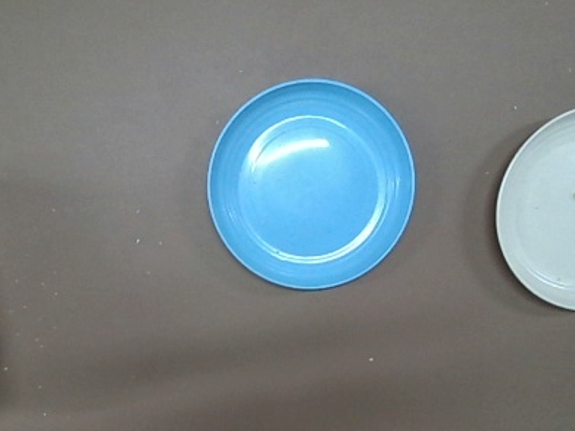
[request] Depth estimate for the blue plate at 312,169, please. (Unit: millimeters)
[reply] 561
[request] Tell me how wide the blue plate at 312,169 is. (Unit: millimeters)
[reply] 199
